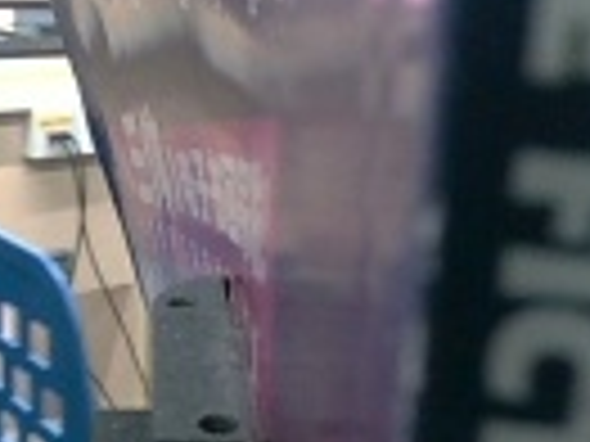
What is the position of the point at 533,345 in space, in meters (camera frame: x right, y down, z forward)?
(0.010, 0.005, 0.041)

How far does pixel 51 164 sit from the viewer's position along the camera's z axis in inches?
63.78

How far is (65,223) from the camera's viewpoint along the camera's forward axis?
65.50 inches

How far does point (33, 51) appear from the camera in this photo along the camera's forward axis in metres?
1.744

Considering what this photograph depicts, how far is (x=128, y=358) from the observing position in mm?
1876

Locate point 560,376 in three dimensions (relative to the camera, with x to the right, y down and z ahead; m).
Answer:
(0.011, 0.006, 0.041)

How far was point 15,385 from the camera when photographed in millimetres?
281

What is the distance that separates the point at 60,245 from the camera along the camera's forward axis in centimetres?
166.7

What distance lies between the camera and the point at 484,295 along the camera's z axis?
0.040 meters

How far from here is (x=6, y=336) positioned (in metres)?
0.279
